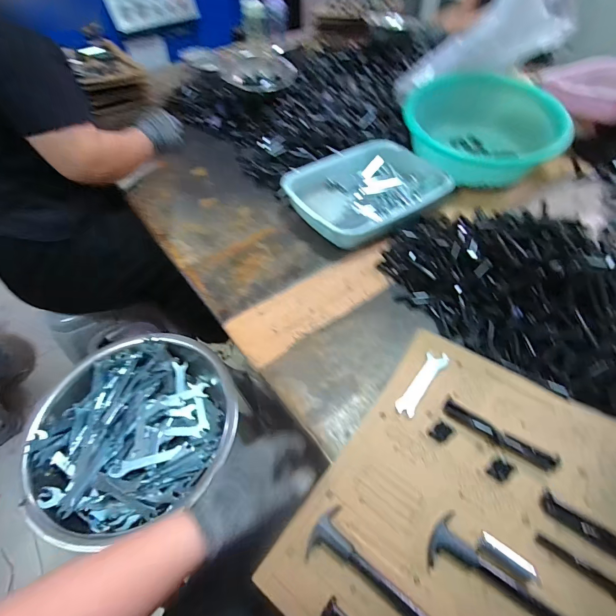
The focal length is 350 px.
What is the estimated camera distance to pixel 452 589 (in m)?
0.335

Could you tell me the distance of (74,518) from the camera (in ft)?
1.689

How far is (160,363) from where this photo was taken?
679mm

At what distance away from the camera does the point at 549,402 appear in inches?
17.72

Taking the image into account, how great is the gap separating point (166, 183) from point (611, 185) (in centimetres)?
104.8

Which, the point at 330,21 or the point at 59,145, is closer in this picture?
the point at 59,145

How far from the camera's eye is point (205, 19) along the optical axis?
218.7 centimetres

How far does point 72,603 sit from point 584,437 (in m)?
0.531

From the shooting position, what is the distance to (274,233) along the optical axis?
2.359ft

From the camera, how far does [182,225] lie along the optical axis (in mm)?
762

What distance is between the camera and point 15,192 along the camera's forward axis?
2.430 feet

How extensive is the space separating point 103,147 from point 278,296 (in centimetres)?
51.6

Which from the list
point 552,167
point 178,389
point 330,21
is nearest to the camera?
point 178,389

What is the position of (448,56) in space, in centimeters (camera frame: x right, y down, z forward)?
(38.0, -67.7, 93.5)

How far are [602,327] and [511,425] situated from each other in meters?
0.192

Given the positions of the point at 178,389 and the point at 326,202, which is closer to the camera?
the point at 178,389

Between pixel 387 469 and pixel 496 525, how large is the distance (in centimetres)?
12.0

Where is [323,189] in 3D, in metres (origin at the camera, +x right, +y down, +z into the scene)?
(0.037, -0.276, 0.809)

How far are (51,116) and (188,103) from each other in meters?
0.537

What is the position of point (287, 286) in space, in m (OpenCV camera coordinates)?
(-0.038, -0.038, 0.625)

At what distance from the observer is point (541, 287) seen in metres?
0.496

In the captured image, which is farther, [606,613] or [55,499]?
[55,499]

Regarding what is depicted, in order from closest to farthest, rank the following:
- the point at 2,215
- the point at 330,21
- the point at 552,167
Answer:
the point at 2,215
the point at 552,167
the point at 330,21
